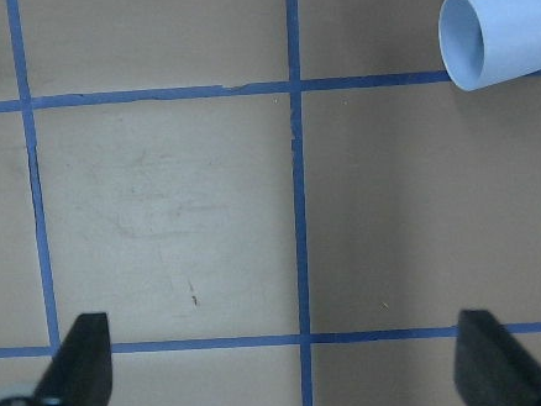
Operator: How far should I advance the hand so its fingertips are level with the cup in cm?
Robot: 29.0 cm.
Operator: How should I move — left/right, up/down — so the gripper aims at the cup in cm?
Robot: Right 17.8 cm, up 9.3 cm.
